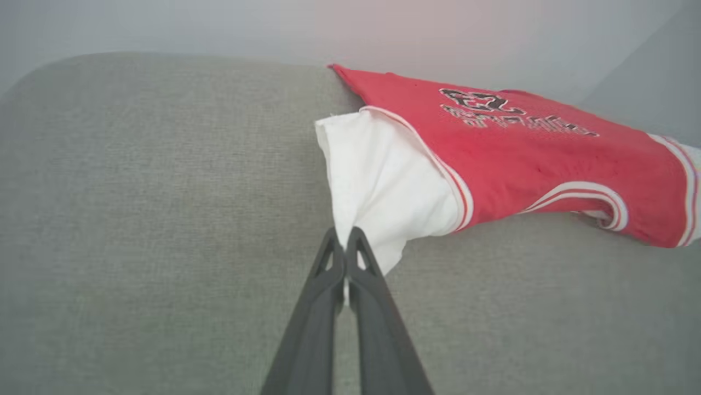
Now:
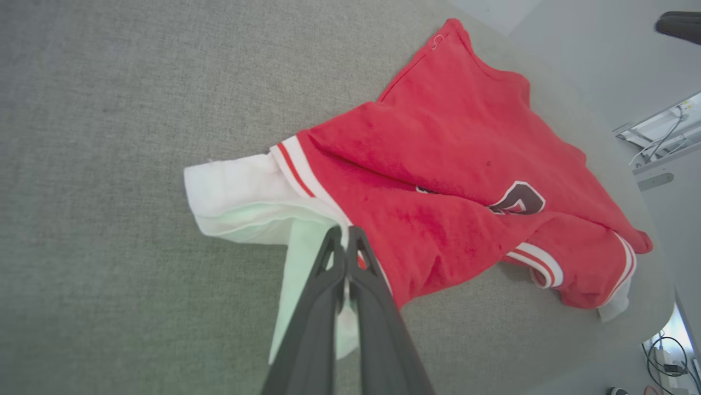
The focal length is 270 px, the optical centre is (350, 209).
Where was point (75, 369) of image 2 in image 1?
out of view
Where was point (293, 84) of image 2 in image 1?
[448, 312]
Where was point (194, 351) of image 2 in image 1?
out of view
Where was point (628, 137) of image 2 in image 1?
out of view
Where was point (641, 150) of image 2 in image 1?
out of view
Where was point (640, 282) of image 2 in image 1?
out of view
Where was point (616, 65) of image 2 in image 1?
out of view
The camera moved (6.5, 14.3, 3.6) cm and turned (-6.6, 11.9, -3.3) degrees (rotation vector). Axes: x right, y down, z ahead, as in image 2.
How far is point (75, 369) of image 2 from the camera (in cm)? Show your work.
Match in image 1: out of view, so can't triangulate
Estimated depth ~ 11.0 cm
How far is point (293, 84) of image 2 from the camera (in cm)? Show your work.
Match in image 1: (448, 312)
Lens distortion: small
With the camera's turn undone = (448, 312) rotated by (6.6, -11.9, 3.3) degrees = (381, 277)
Shift in y = 277 - 84 = 193 px
Pixels from centre = 277 - 209 = 68 px
Depth = (focal length * move down - pixels from centre * move ahead) / shift = (270 * 14.3 - 68 * 3.6) / 193 = (3861 - 244.8) / 193 = 3616.2 / 193 = 18.7 cm
